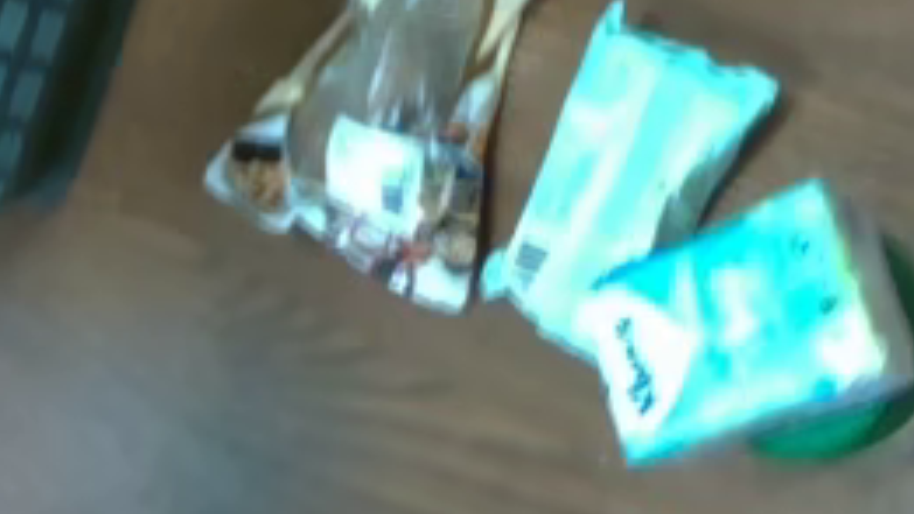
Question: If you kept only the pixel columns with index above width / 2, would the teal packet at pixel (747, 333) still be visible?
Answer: yes

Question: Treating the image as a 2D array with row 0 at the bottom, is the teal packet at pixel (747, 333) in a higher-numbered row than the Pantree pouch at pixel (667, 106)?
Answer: no

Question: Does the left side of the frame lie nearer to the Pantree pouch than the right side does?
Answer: no

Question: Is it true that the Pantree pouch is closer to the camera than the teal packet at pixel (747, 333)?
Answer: no

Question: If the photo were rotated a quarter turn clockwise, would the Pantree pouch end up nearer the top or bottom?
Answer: bottom

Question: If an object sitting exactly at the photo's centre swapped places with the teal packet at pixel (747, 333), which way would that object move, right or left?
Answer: right

